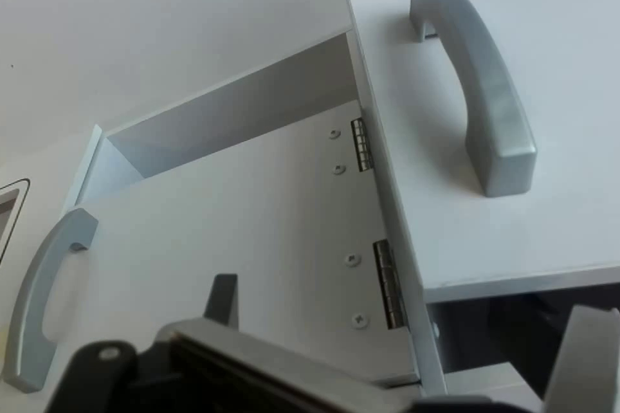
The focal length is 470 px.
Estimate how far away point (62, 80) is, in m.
0.474
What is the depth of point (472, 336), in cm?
18.4
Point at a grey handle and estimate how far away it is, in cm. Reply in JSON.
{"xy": [29, 350], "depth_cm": 26.2}
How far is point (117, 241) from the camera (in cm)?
31.3
